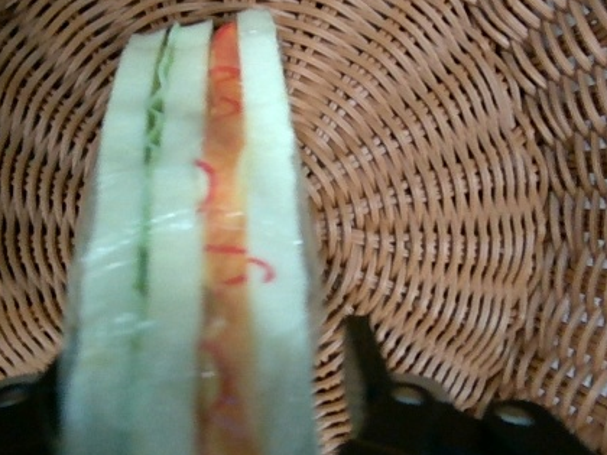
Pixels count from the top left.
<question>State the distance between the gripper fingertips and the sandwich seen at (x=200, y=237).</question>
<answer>Distance is 5.5 cm.</answer>
